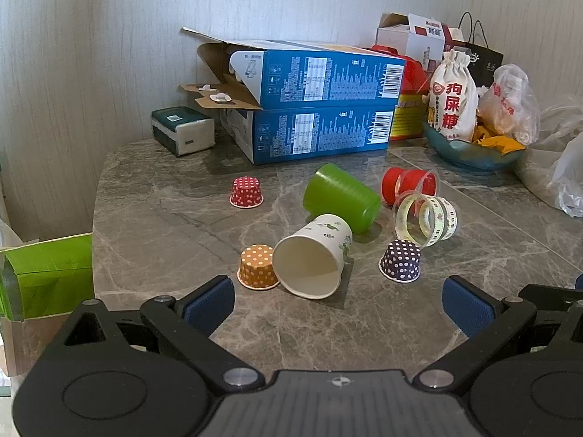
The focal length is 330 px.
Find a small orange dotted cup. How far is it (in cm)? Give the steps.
Position in the image: (258, 268)
Opposite edges: (251, 245), (259, 290)
Size in the image = √((259 - 251)² + (290 - 245)²) = 46 px
Actual size ≈ 4.9 cm
Depth = focal length × actual size / size in the image = 330 × 4.9 / 46 = 35.2 cm
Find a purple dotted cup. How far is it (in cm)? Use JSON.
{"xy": [401, 260], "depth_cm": 36.1}
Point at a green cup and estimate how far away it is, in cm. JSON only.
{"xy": [342, 197], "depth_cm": 41.6}
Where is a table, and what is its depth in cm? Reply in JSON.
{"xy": [169, 199], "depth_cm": 45.8}
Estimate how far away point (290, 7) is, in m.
0.71
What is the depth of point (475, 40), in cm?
102.6
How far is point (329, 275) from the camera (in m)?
0.31
